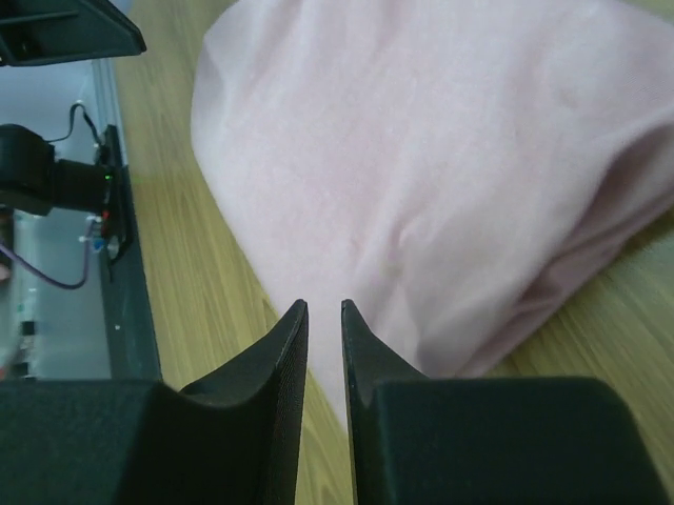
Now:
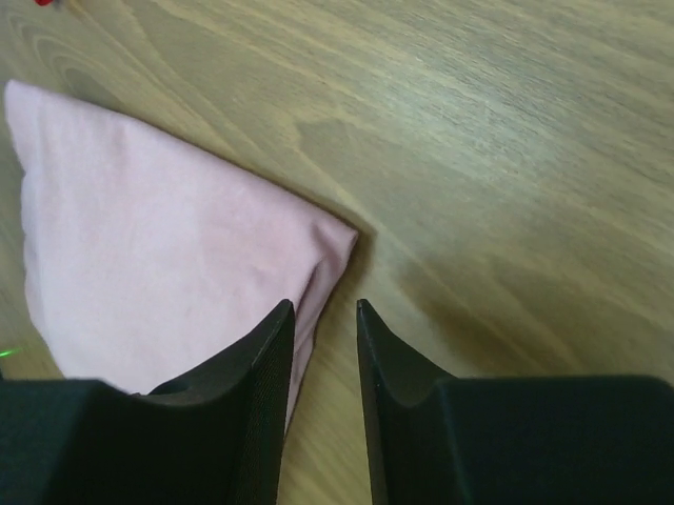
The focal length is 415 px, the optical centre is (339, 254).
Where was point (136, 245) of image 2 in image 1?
[392, 77]
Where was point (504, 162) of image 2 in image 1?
out of view
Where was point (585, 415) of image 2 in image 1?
on the gripper
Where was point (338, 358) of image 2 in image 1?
[657, 289]
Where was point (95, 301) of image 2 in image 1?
[306, 131]
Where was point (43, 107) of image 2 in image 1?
out of view
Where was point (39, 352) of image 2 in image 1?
[181, 187]
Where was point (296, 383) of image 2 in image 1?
[559, 302]
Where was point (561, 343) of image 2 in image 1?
out of view
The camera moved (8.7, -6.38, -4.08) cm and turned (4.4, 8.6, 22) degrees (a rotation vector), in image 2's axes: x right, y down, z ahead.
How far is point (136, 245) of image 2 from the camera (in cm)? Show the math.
Same point in image 1: (392, 77)
Lens distortion: small
Without the rotation = (392, 77) rotated by (-4.4, -8.6, -22) degrees = (268, 117)
Disparity in x = 268 − 136 = 132 px
Pixels from centre = 268 − 339 = -71 px
Depth = (focal length × move right − pixels from centre × move ahead) ÷ disparity = (415 × 8.7 − (-71) × (-4.08)) ÷ 132 = (3610.5 − 289.68) ÷ 132 = 3320.82 ÷ 132 = 25.2 cm
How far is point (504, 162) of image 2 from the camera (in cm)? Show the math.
Same point in image 1: out of view, so can't triangulate
Depth ≈ 14.4 cm
